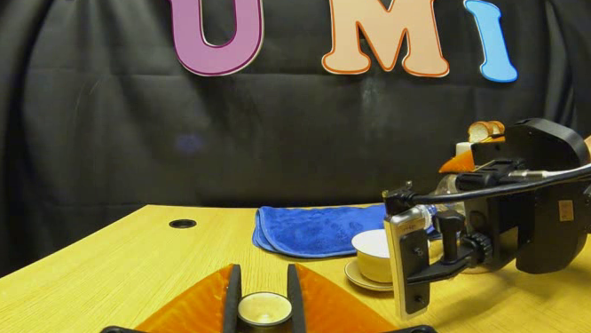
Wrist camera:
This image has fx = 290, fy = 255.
Q1. What's the range from the camera to the wooden tabletop located at <123, 281>? Use metres. A rough figure will do.
A1. 0.26 meters

Q2. How far does the blue cloth located at <310, 229> lie from the point of view of this shot? Use metres. A rough figure will do.
A2. 0.42 meters

Q3. distance from camera to the spot at pixel <401, 78>? Use metres. A rough figure will do.
A3. 0.62 meters

Q4. How far back from the lens is the spot at pixel <290, 50>? Use metres. A rough figure will do.
A4. 0.59 meters

Q5. The spot at pixel <213, 34> — depth? Use metres. A rough figure will do.
A5. 0.56 meters

Q6. i need the depth for the spot at pixel <100, 106>
Use metres. A rough figure will do.
A6. 0.55 meters

Q7. What's the length of the vector from the wooden tabletop located at <123, 281> to the blue cloth located at <310, 229>? Use metres. A rough figure will do.
A7. 0.27 meters

Q8. Work out how far the spot at pixel <161, 12> is from the camera's viewpoint. Use metres. A rough figure will do.
A8. 0.54 meters

